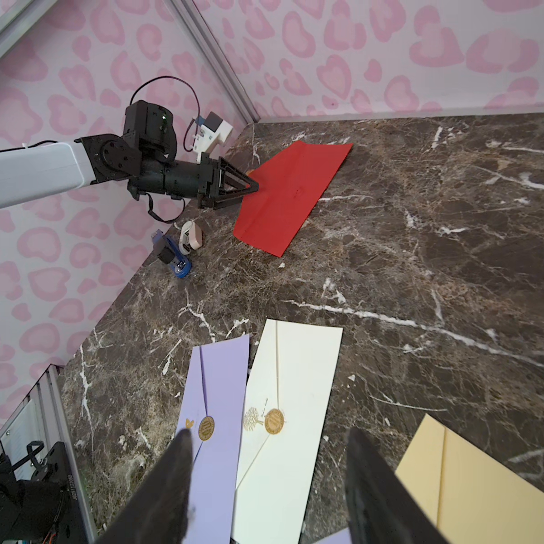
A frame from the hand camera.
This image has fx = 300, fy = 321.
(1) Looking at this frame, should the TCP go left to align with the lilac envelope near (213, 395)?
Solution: yep
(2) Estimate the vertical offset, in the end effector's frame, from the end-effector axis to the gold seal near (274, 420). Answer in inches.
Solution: down 8 inches
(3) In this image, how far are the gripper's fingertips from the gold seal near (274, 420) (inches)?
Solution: 11 inches
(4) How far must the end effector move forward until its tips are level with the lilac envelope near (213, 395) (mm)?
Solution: 232 millimeters
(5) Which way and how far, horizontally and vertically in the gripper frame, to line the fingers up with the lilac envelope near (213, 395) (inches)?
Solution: left 3 inches and down 9 inches
